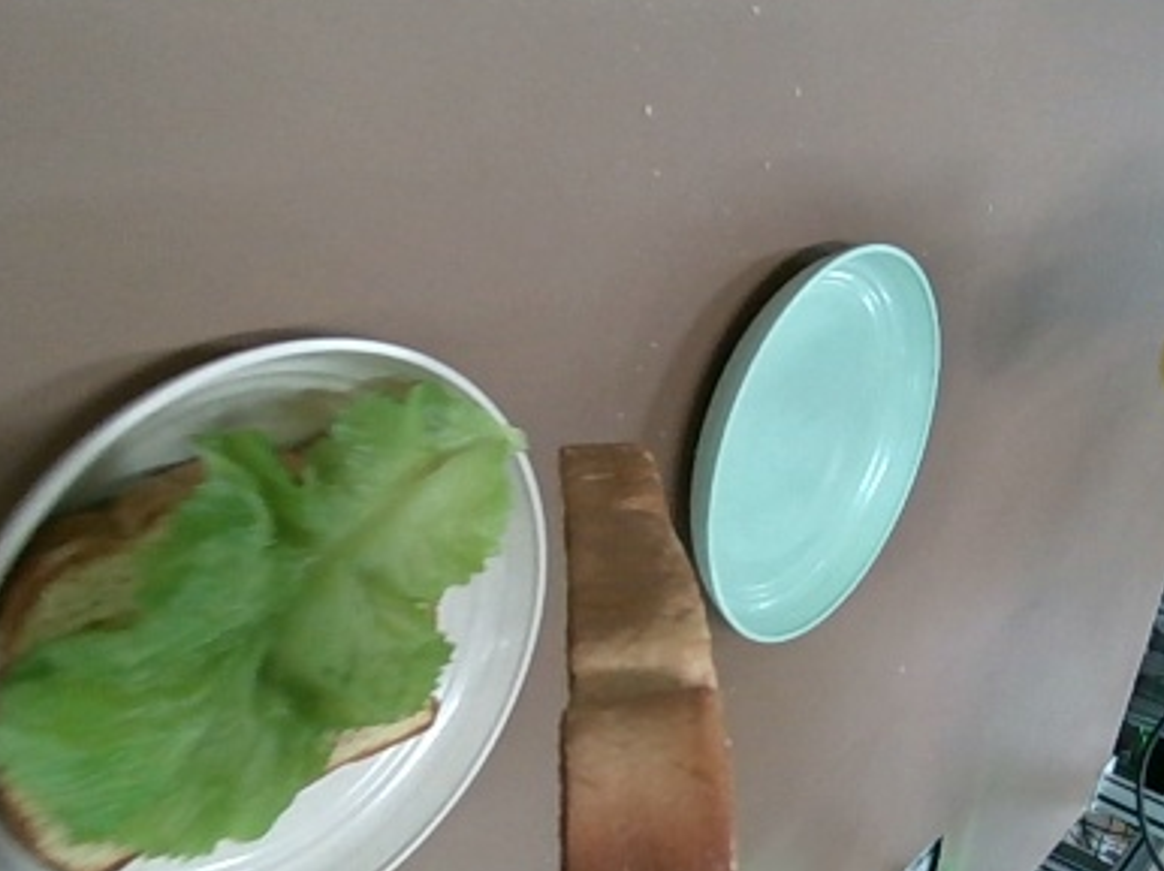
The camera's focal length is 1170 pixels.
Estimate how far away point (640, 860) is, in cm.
12.0
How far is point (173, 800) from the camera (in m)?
0.319
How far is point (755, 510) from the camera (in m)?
0.568
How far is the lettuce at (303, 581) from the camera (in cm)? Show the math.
True size ≈ 16.1 cm
Edges: (88, 843), (456, 396)
Size in pixels = sqrt((456 - 88)^2 + (843 - 396)^2) = 579 px
Depth = focal length * true size / size in pixels = 1170 * 16.1 / 579 = 32.5 cm
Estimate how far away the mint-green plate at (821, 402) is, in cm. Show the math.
True size ≈ 19.5 cm
Edges: (748, 635), (878, 246)
Size in pixels = sqrt((878 - 748)^2 + (635 - 246)^2) = 410 px
Depth = focal length * true size / size in pixels = 1170 * 19.5 / 410 = 55.6 cm
